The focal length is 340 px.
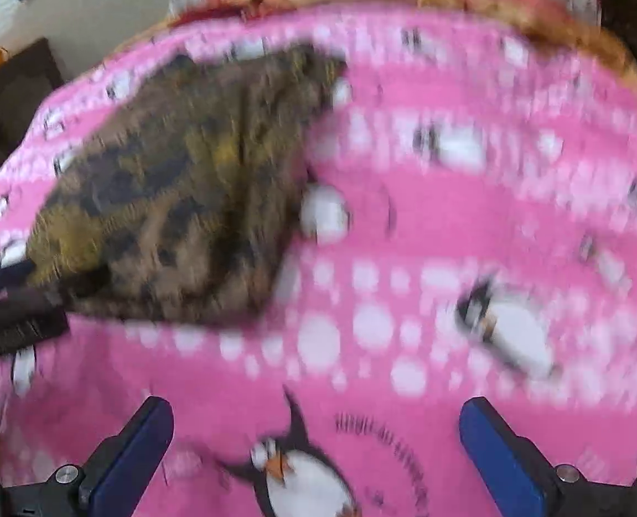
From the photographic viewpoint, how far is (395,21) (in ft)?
1.10

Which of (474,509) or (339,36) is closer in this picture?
(474,509)

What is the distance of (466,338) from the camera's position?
142 millimetres

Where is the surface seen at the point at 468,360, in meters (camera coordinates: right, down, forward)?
(0.066, 0.043, 0.135)

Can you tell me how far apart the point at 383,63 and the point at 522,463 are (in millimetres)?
321

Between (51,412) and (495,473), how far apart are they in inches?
8.77

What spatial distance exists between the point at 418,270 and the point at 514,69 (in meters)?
0.29

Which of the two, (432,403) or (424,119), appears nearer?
(432,403)

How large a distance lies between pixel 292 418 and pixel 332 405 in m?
0.02

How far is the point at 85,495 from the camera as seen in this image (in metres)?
0.05

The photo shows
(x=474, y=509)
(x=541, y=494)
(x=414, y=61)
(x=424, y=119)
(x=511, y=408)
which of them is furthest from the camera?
(x=414, y=61)

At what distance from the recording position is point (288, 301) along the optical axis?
0.17 metres

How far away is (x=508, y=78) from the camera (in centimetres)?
28.0

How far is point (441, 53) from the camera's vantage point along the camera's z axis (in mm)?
279

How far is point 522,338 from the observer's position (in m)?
0.14

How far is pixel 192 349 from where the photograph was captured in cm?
15.6

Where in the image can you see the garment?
(176, 199)

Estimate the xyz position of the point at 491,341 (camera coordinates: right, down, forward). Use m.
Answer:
(0.079, 0.036, 0.139)
